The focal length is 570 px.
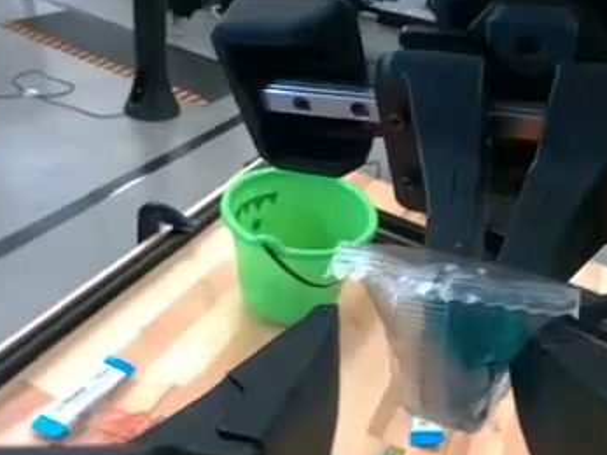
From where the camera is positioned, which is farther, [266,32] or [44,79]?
[44,79]

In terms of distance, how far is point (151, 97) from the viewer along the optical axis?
2.804 meters

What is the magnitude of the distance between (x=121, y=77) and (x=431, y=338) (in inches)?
130.42

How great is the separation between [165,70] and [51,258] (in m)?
1.168

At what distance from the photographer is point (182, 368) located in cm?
59.2

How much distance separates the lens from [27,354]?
0.577m

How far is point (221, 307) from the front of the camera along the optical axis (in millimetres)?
667

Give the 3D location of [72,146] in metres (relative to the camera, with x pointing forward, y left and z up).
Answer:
(2.570, 0.978, 0.349)

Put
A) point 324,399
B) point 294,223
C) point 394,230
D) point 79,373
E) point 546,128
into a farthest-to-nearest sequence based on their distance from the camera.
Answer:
point 394,230
point 294,223
point 79,373
point 546,128
point 324,399

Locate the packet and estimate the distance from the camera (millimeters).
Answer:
[455, 340], 96 millimeters

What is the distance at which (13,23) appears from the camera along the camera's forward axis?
11.659 feet

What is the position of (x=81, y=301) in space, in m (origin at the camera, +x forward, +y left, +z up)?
(0.639, 0.235, -0.080)

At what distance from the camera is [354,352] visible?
632 mm

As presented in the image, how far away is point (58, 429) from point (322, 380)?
501 mm

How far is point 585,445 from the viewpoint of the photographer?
0.071m

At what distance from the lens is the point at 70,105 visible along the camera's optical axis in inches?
111.57

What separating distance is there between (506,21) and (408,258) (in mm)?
81

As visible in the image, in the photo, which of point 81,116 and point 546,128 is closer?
point 546,128
